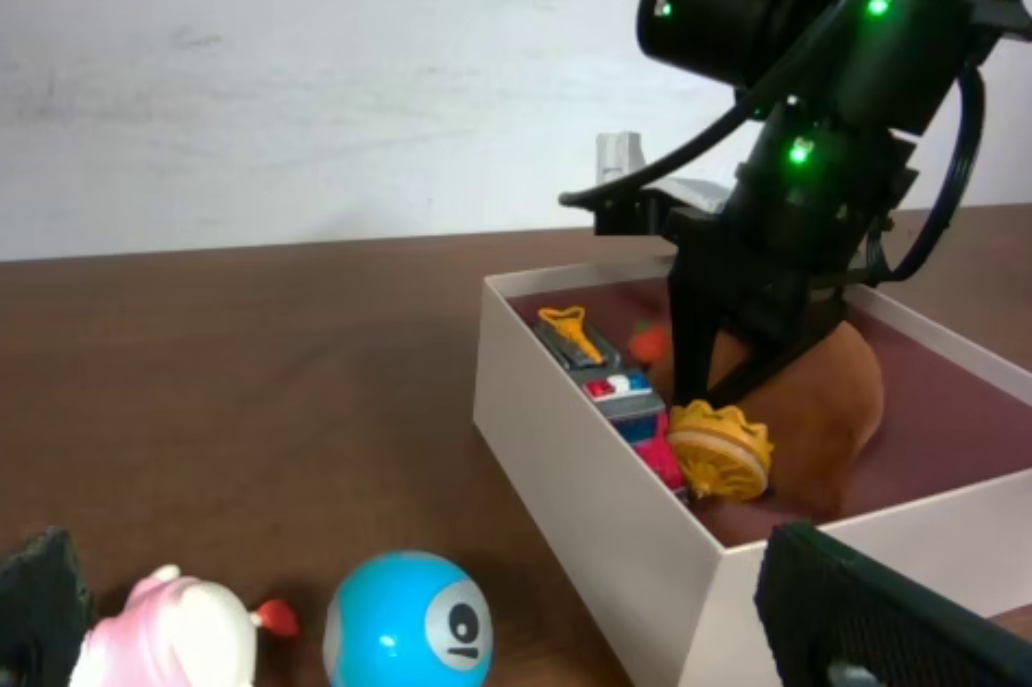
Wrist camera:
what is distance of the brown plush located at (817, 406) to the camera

0.328 meters

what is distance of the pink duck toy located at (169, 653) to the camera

0.228 meters

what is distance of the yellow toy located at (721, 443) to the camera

0.316 meters

